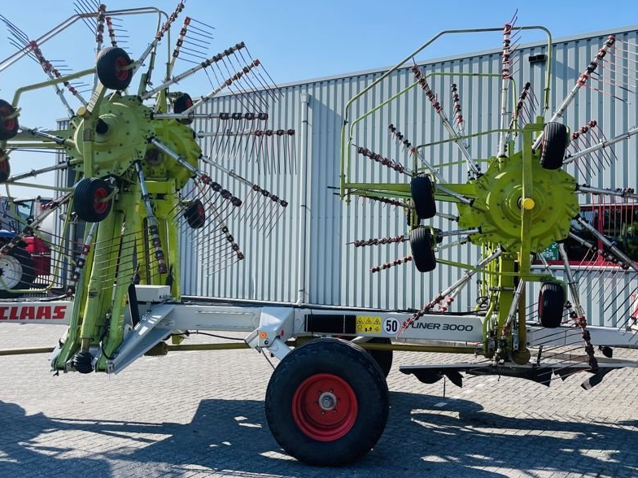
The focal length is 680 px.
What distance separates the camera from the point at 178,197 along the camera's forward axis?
7.35 metres

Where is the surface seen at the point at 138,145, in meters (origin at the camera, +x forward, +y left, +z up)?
(6.93, 1.82, 0.95)

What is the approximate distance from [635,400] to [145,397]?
5966mm

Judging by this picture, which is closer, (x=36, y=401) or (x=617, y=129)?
(x=36, y=401)

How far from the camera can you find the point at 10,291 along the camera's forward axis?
697 centimetres

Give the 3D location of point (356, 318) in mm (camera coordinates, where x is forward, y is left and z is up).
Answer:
(6589, -369, -768)

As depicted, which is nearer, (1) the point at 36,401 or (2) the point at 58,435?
(2) the point at 58,435

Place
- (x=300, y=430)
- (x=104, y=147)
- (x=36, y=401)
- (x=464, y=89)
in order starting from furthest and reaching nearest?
(x=464, y=89), (x=36, y=401), (x=104, y=147), (x=300, y=430)

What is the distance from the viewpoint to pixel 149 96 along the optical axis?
7.13 meters

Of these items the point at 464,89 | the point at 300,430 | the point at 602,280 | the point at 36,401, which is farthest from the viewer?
the point at 464,89

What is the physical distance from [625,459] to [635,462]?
10 cm

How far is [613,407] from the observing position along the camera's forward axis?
25.7 feet

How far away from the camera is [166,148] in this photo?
22.6ft

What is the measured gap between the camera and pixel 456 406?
7895 mm

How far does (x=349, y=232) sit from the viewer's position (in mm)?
14455

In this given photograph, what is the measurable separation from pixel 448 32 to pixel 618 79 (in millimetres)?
6579

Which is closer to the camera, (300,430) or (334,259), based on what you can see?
(300,430)

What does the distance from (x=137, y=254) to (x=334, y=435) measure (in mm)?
2854

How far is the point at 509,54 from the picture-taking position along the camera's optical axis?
6.87 metres

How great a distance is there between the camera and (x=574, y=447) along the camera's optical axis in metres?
6.26

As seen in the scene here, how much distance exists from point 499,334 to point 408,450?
1403mm

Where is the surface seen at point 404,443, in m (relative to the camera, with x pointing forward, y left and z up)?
(6.39, -0.80, -1.92)

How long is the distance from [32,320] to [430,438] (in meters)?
4.24
